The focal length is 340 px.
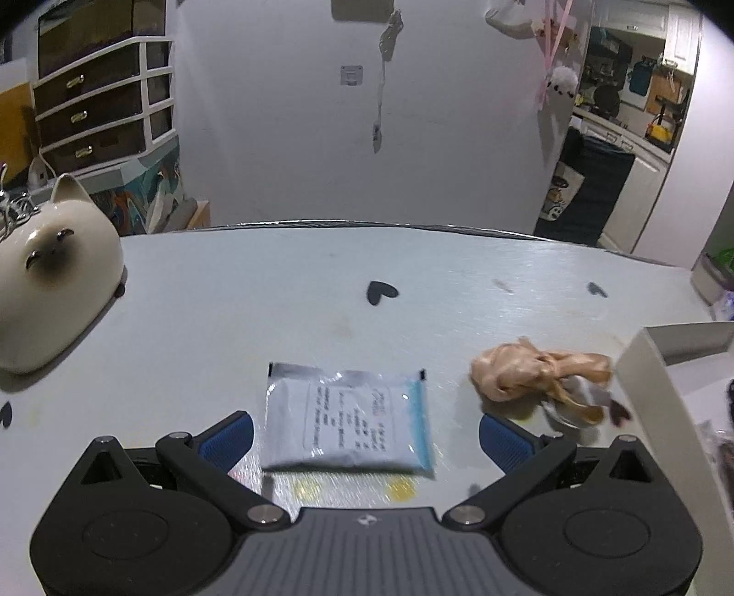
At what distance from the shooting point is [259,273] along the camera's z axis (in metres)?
0.294

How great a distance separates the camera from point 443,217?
101.5 cm

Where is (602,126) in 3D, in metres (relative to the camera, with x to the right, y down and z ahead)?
(1.612, -1.426, 1.589)

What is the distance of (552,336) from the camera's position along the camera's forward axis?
0.887 feet

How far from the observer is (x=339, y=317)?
0.264 meters

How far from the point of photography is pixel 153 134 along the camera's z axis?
0.583 metres

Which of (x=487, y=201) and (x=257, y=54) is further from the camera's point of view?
(x=487, y=201)

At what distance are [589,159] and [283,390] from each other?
49.97 inches

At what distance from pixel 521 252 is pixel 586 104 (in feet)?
8.661

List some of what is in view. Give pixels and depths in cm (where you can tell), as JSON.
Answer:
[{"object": "cream cat-shaped ceramic", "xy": [51, 284]}, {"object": "crumpled peach cloth scrunchie", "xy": [542, 376], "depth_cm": 20.0}]

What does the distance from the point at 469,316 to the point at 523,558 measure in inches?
9.72

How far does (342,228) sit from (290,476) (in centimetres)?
26.4

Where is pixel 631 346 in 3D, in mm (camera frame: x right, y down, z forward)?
(224, 10, 225)

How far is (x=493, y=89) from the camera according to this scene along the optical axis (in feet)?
2.338

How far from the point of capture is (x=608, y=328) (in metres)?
0.288

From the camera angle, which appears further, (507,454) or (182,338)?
(182,338)

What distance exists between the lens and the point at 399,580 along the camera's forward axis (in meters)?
0.044

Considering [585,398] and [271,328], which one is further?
[271,328]
